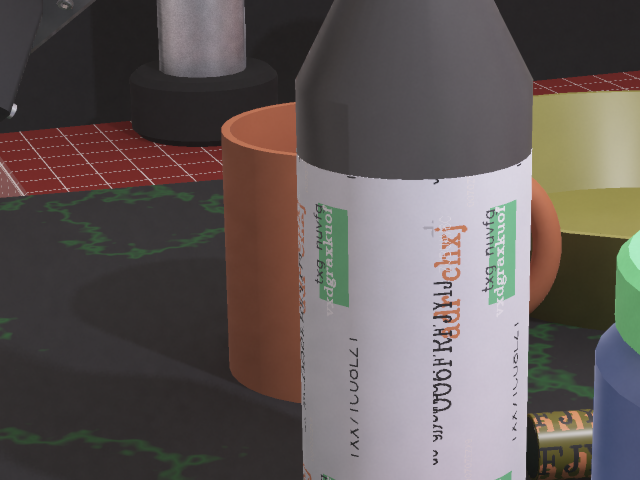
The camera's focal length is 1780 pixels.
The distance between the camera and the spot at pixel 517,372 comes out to forty-nine centimetres.
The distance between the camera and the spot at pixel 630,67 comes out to one hundred eighteen centimetres.
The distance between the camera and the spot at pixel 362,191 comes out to forty-six centimetres.
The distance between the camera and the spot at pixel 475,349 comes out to forty-eight centimetres.
